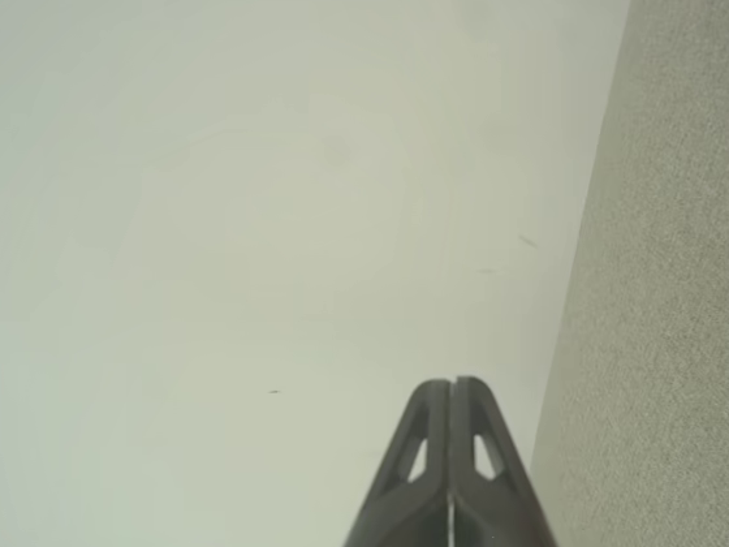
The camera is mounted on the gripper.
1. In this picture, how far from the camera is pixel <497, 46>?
47.5 cm.
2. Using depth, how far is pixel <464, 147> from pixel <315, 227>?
13.6 cm.
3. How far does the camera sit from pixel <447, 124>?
48.9 cm.
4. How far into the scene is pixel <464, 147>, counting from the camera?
48.7 cm.
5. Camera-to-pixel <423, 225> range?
50.9 cm.
